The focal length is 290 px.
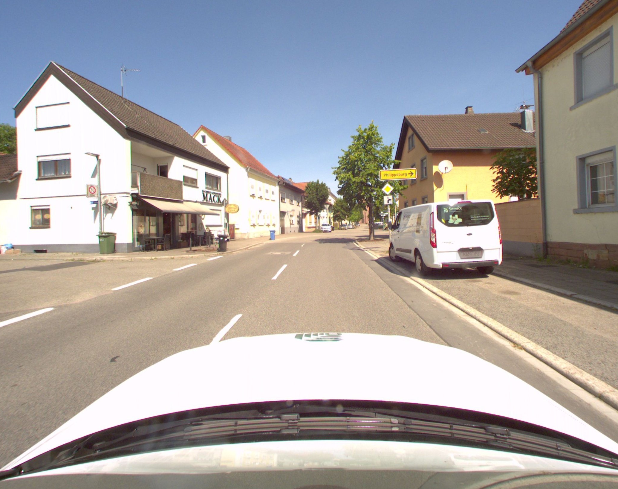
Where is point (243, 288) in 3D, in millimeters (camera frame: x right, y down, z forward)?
(-1595, 1025, 7166)

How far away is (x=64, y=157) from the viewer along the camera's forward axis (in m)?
16.0

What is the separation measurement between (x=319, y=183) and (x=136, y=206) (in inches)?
1261

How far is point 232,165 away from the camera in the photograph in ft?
96.2

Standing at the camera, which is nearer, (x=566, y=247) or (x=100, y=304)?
(x=100, y=304)

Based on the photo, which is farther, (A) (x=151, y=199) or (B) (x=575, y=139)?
(A) (x=151, y=199)

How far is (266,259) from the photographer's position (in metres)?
13.1

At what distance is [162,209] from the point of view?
15634 mm

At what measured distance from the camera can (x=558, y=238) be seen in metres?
8.93

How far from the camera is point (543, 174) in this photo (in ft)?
30.3

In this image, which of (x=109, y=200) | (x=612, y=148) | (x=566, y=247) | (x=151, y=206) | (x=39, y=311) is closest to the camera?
(x=39, y=311)

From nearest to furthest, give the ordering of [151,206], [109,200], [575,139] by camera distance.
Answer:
[575,139] → [109,200] → [151,206]

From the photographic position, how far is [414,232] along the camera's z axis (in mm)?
8181

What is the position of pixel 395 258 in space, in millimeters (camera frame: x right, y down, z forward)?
(3180, 482, 10659)

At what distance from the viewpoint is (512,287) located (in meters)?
6.13

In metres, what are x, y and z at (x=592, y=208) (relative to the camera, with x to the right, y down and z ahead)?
(7.67, -0.98, 7.65)

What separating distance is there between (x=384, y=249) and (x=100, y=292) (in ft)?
40.5

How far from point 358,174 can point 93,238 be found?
16.6m

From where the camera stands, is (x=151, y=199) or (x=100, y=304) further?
(x=151, y=199)

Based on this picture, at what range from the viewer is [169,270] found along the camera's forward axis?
10194 mm

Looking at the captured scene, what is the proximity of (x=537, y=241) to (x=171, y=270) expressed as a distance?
12.7 meters

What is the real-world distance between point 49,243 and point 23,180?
3.99 metres

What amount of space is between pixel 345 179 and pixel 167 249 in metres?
11.9
